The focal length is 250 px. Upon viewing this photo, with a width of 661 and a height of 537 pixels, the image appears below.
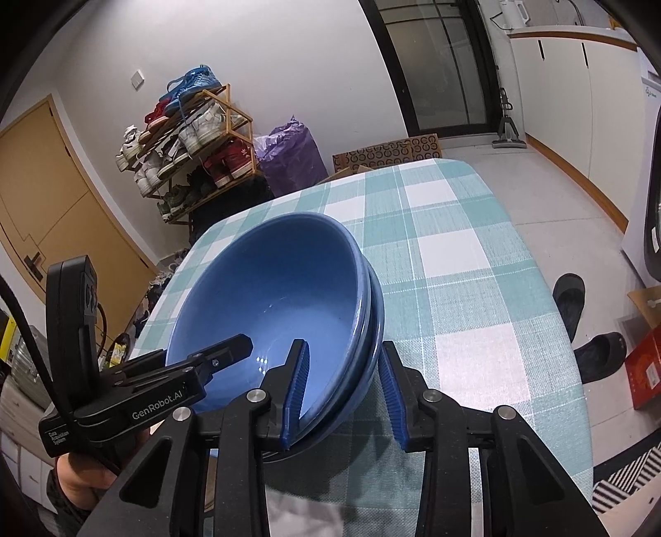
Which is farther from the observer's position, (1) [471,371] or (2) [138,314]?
(2) [138,314]

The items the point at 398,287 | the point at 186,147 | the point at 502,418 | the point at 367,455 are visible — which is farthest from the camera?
the point at 186,147

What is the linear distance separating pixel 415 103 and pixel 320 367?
179.7 centimetres

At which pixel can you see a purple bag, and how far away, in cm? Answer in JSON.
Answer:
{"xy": [293, 157], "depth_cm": 83.6}

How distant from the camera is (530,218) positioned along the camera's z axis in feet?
2.744

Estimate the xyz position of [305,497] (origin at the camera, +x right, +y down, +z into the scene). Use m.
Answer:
(-0.031, 0.176, 0.154)

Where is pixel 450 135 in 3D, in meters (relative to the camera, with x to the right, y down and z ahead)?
(0.766, -1.063, 1.450)

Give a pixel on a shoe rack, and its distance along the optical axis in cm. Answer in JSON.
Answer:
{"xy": [217, 143], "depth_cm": 83.4}

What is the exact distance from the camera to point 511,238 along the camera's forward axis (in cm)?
25.8

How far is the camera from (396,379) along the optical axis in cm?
8.8

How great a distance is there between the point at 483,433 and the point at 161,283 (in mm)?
1937

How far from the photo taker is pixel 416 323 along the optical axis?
0.237 m

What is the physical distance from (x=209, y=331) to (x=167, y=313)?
32.4 centimetres

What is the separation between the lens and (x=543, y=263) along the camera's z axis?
0.684 m

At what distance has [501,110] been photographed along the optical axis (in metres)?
1.153

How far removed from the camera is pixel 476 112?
1278 millimetres

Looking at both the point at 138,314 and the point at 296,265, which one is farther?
the point at 138,314

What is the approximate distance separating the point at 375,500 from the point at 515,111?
2.062 metres

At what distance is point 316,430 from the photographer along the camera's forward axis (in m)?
0.102
